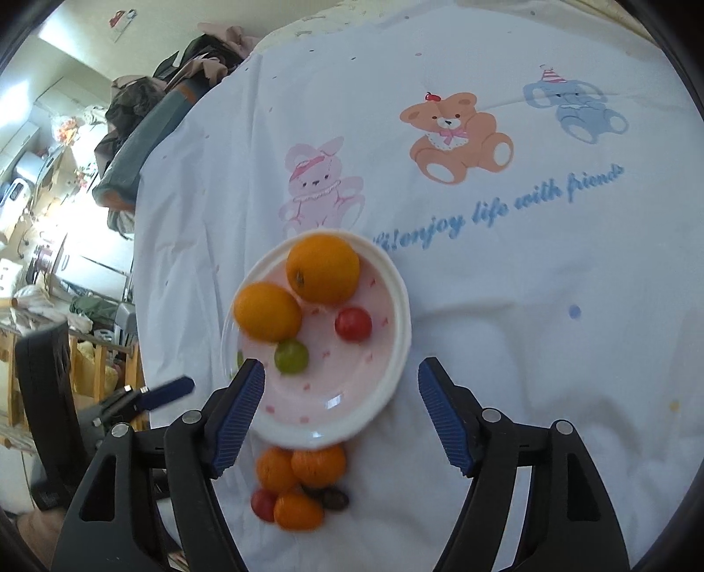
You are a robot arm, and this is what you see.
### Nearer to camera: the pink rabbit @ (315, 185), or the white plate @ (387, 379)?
white plate

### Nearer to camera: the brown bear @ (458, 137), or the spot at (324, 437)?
spot at (324, 437)

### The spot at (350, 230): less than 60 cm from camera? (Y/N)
Y

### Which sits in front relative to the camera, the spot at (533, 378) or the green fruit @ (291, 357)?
spot at (533, 378)

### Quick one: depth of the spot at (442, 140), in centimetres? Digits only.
22.8

